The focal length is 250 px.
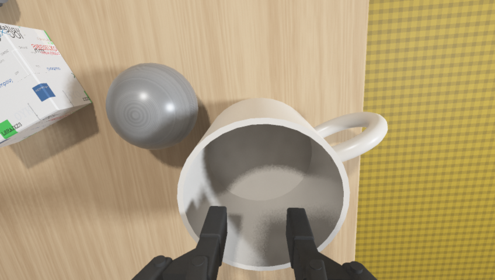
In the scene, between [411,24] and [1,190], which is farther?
[411,24]

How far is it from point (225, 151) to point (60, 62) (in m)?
0.136

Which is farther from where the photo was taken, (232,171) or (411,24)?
(411,24)

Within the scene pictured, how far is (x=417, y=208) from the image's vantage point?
927 mm

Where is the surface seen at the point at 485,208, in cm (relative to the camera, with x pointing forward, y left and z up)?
(92.2, -89.7, -26.0)

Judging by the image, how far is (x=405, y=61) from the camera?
0.778 meters

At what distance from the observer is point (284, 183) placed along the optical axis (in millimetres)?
204

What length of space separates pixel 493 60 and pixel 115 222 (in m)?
1.100

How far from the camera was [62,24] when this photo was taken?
0.578ft

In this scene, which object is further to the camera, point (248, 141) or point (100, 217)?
point (100, 217)

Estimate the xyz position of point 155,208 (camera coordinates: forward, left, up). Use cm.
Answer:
(21.8, 8.2, -6.1)

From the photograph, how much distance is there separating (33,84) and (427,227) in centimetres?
120.8

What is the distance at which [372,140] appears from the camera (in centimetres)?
12.7

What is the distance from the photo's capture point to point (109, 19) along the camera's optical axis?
0.175 meters

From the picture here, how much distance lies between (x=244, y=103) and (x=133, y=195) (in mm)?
131

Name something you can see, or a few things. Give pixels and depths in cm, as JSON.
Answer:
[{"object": "box", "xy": [33, 84], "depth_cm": 15.4}, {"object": "mug", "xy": [271, 177], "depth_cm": 20.3}, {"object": "ball", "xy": [151, 106], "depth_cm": 13.6}]

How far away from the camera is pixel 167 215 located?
8.68 inches

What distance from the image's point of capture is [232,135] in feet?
0.633
